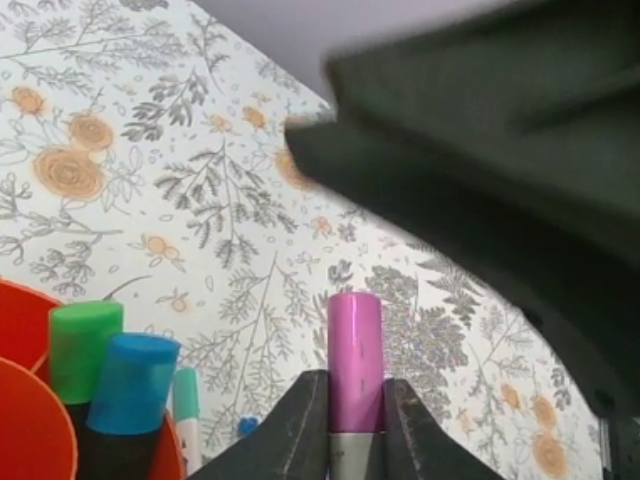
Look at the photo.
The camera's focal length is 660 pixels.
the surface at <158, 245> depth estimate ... 0.412 m
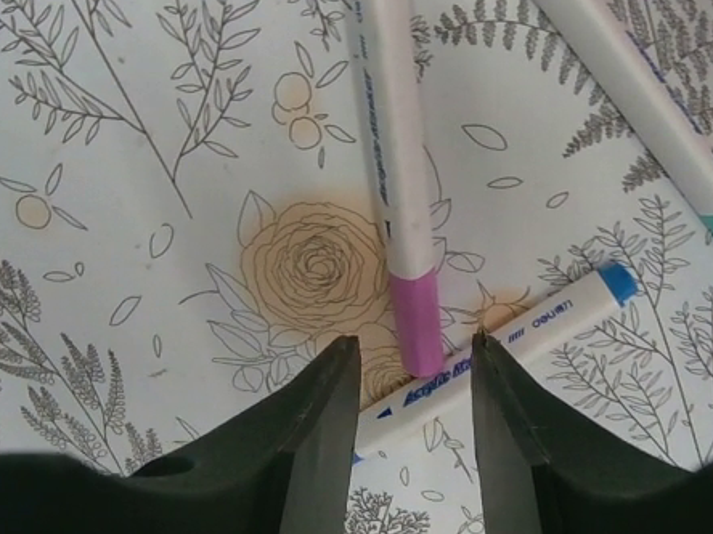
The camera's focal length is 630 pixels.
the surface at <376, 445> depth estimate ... 0.185 m
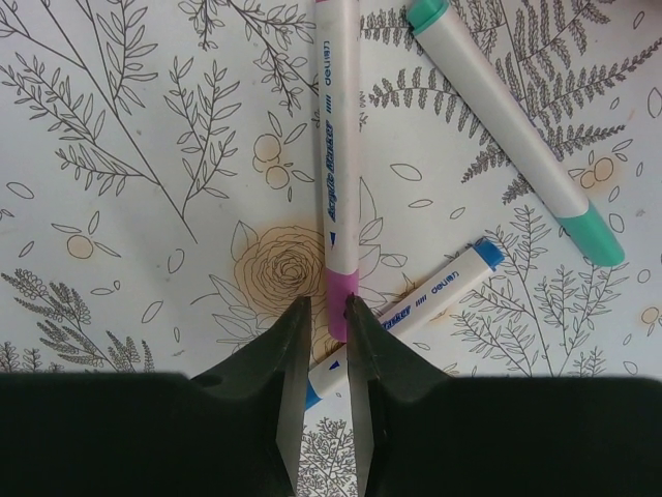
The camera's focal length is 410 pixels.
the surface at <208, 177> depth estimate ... 0.140 m
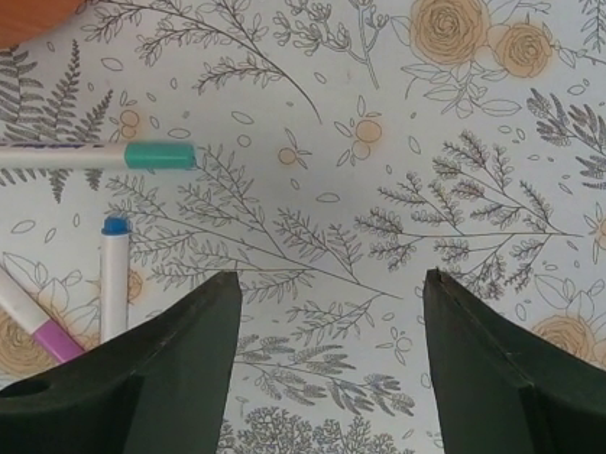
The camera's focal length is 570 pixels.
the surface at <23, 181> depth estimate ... 0.285 m
